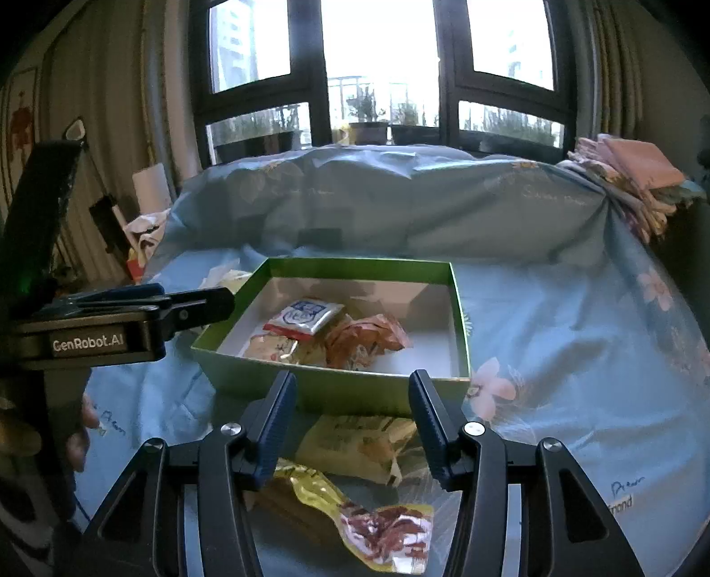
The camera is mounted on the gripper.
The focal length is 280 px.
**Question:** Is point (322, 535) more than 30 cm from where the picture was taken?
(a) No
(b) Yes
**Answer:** a

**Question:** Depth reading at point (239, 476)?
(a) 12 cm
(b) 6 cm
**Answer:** b

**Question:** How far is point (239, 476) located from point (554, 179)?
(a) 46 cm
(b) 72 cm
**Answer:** b

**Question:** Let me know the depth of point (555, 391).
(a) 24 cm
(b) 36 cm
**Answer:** a

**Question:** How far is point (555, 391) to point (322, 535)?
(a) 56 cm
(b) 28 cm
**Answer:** b

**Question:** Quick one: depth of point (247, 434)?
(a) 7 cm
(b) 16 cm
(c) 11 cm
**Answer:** a

